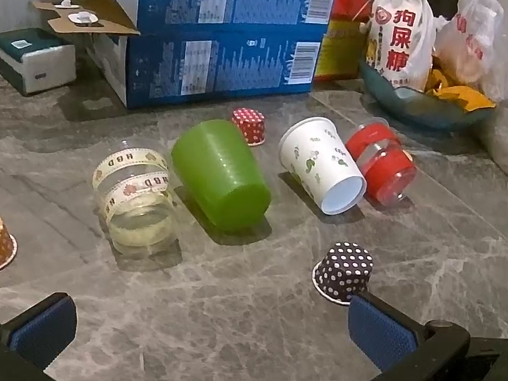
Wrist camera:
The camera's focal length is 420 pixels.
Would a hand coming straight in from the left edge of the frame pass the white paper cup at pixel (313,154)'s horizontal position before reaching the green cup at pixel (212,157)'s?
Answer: No
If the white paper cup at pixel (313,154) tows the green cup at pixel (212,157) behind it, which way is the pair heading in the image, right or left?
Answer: Right
